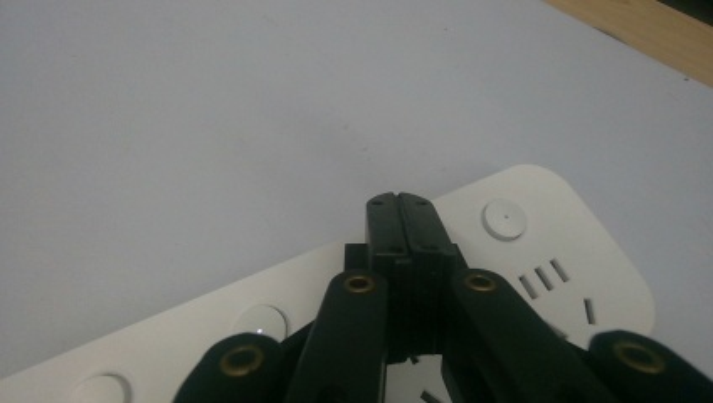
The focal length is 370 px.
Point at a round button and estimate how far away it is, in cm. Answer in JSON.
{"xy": [505, 220], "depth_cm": 12.0}
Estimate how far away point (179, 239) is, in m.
0.142
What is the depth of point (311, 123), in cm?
17.1
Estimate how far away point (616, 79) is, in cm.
20.0
